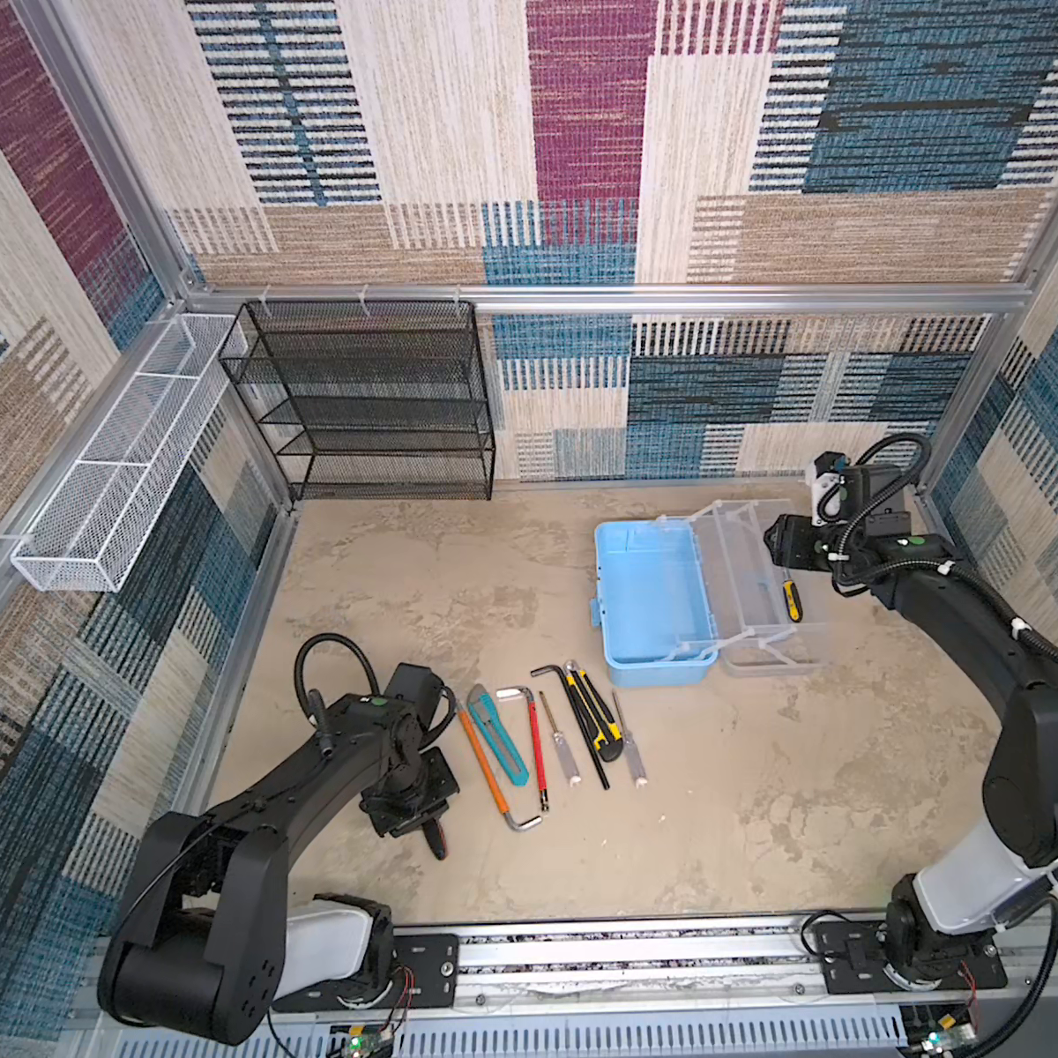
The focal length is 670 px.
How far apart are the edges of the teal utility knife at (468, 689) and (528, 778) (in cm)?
15.3
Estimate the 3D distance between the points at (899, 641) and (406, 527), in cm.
83.0
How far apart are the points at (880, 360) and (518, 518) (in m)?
0.658
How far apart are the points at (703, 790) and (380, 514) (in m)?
0.720
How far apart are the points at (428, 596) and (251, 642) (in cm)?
28.1
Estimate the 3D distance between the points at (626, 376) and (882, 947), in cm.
85.6
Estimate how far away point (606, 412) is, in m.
1.161
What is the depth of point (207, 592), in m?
1.020
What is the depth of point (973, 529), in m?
1.139
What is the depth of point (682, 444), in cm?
122.3
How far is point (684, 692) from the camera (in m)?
0.957
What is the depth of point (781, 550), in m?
0.845
